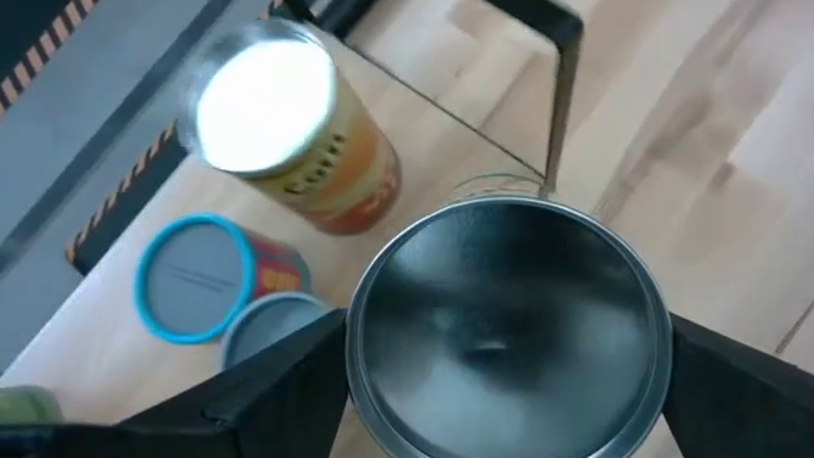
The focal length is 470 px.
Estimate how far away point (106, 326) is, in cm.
28.4
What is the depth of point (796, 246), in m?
0.277
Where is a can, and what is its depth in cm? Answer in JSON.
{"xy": [279, 128], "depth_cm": 18.1}
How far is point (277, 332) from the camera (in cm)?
21.2
